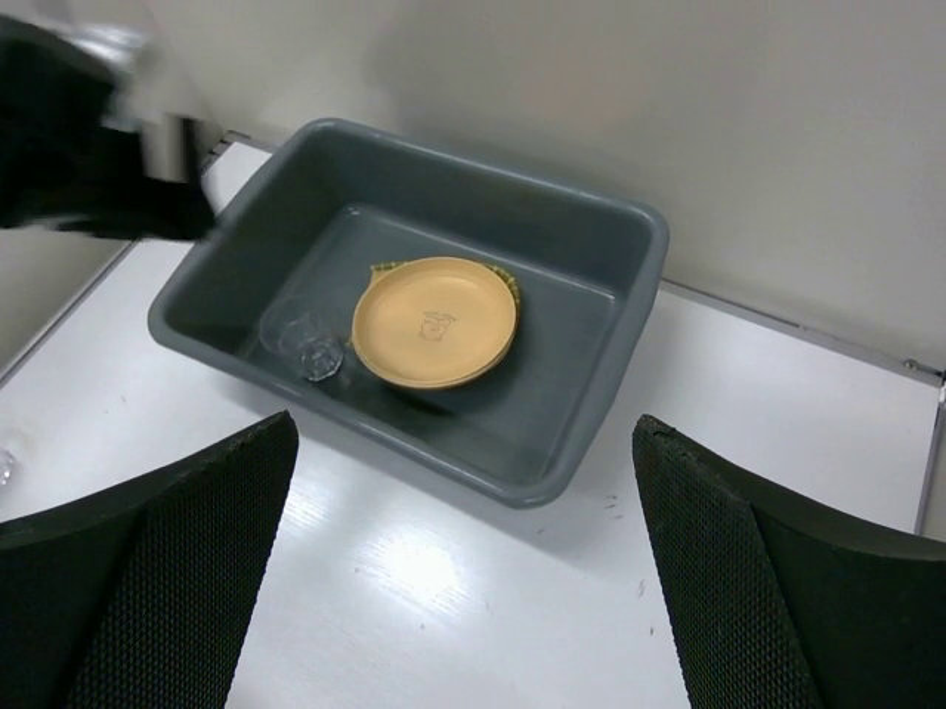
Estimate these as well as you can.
Out of the plate at <435, 321> and the tray at <349, 198>, which one is the farther away?
tray
How wide is the plate at <435, 321>, so I know how far to open the claw (centimetres)? No need to be exact. Digits only.
20
Distance, the tray at <349, 198> to the plate at <435, 321> (centimetres)? No need to be exact. Digits only.
27
